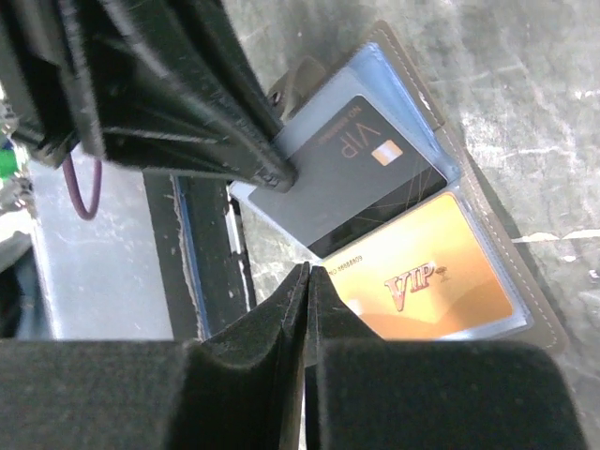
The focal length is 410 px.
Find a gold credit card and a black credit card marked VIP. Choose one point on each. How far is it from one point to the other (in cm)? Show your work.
Gold credit card: at (414, 280), depth: about 18.2 cm
Black credit card marked VIP: at (367, 177), depth: about 17.9 cm
Difference in the image plane: about 5.0 cm
Depth difference = 18.2 - 17.9 = 0.3 cm
Distance = sqrt(difference in the image plane^2 + depth difference^2) = sqrt(5.0^2 + 0.3^2) = 5.0 cm
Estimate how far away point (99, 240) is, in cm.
45.5
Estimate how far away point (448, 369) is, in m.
0.032
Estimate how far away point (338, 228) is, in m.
0.202
